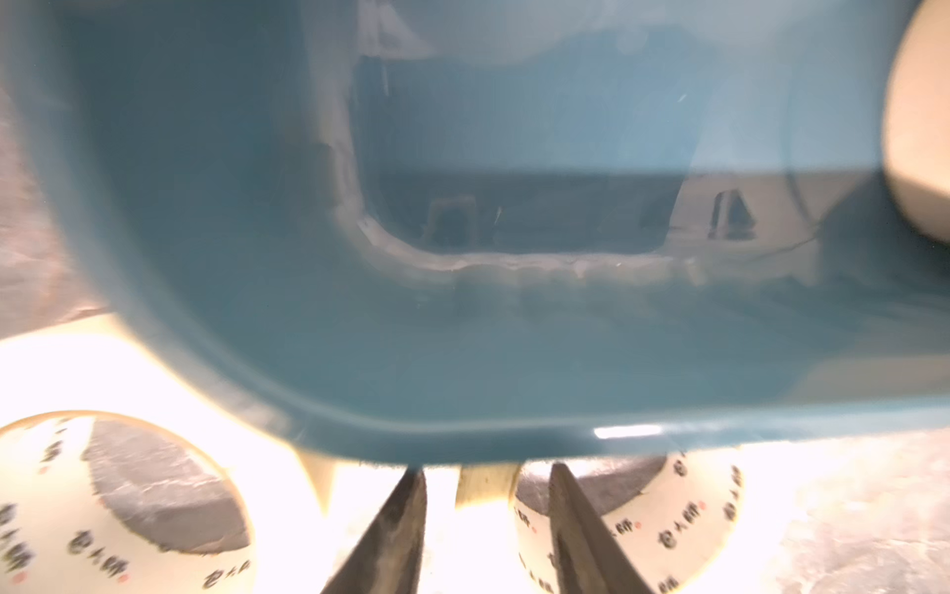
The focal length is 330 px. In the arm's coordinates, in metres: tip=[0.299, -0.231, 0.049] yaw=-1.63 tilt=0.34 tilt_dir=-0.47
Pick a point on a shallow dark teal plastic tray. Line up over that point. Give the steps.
Shallow dark teal plastic tray: pixel (499, 229)
Where the gripper would land: (483, 478)
Offset right in the image ≈ 0.011 m
Offset up in the image ≈ 0.067 m
Image right, in the arm's axes = (cos(yaw), sin(yaw)) = (cos(-1.63), sin(-1.63)) = (-0.059, -0.998)
Image up, in the arm's axes = (-sin(yaw), cos(yaw)) = (0.998, -0.059)
Move = offset right * image right + offset up * image up = 0.011 * (-0.059, -0.998) + 0.067 * (0.998, -0.059) = (0.066, -0.015) m
Goal = tip + move = (0.299, -0.231) + (0.066, -0.015) = (0.365, -0.246) m
Distance to move = sqrt(0.066^2 + (-0.015)^2) = 0.068 m
Lined up before the move (within 0.02 m)? 0.068 >= 0.02, so no
